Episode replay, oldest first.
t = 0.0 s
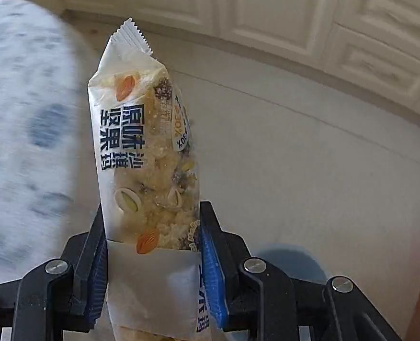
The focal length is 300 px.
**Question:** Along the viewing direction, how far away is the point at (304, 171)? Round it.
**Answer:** 91 cm.

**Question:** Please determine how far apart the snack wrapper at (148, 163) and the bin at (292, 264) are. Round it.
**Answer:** 65 cm.

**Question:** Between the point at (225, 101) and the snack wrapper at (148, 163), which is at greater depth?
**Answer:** The point at (225, 101).

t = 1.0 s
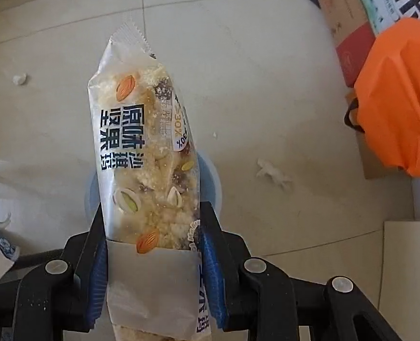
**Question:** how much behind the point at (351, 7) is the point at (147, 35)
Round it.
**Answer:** 15 cm.

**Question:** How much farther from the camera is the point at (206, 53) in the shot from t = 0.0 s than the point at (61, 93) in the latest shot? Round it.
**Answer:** 32 cm.

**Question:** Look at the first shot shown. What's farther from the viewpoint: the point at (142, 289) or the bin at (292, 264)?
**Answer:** The bin at (292, 264).

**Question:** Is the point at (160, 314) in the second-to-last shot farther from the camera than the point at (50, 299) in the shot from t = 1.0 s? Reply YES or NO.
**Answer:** YES.

